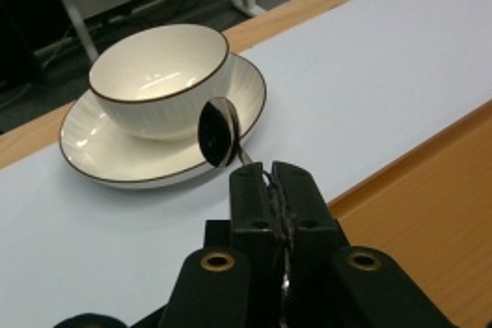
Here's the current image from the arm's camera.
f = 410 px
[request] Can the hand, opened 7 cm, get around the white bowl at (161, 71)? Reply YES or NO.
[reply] NO
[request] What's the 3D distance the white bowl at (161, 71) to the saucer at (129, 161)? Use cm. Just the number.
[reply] 8.9
